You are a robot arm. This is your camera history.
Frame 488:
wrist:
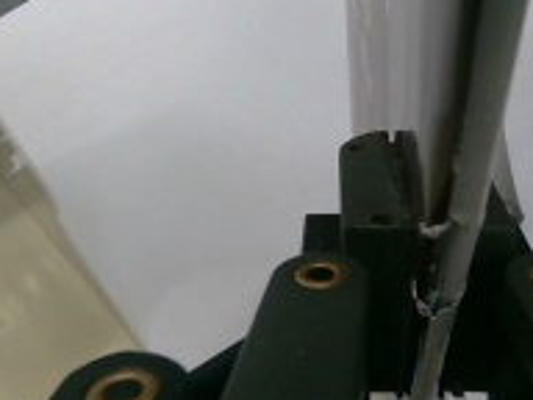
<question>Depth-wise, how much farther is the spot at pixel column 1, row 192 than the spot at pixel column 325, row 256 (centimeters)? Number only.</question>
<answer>26.5</answer>
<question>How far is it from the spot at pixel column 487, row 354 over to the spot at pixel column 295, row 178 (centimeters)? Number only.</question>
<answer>25.5</answer>
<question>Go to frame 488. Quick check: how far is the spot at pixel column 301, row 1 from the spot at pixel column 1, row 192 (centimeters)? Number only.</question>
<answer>22.4</answer>
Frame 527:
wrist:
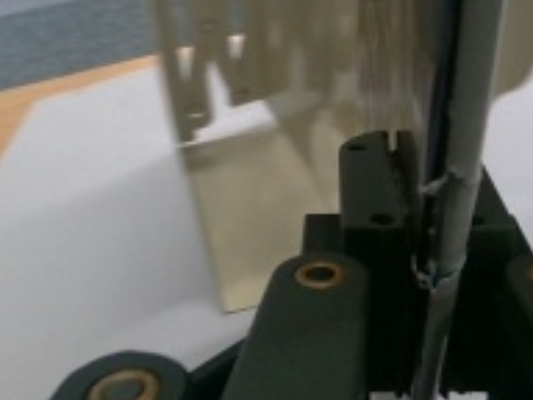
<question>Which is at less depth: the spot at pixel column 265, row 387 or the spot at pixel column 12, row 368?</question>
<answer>spot at pixel column 265, row 387</answer>
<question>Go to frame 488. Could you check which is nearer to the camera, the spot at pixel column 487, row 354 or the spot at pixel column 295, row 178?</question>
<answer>spot at pixel column 487, row 354</answer>
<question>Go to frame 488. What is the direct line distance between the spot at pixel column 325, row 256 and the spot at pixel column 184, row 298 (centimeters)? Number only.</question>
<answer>22.9</answer>
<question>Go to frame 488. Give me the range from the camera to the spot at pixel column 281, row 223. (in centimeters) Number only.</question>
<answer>32.1</answer>
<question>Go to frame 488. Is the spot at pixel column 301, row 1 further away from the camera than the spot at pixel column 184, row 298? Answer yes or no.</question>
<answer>Yes</answer>
